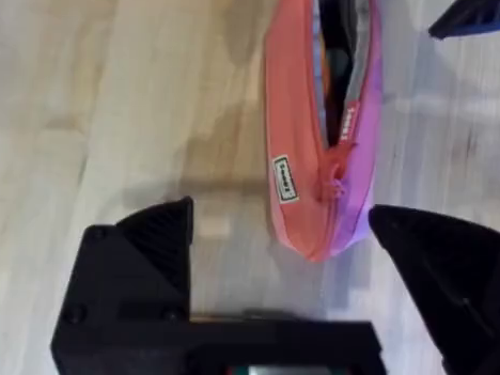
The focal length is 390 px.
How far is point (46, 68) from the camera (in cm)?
37.2
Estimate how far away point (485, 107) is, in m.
0.35
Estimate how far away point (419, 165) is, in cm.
34.3
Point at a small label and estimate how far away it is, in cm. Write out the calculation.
Position in the image: (286, 189)
Edge pixels: (277, 158), (289, 201)
Apparent size = √((289 − 277)² + (201 − 158)²) = 45 px
Physical size ≈ 3.4 cm
Distance from the camera = focal length × physical size / apparent size = 390 × 3.4 / 45 = 29.5 cm
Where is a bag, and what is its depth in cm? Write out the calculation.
Position in the image: (322, 50)
Edge pixels: (267, 125), (378, 125)
Apparent size = 378 − 267 = 111 px
Physical size ≈ 8.0 cm
Distance from the camera = focal length × physical size / apparent size = 390 × 8.0 / 111 = 28.1 cm
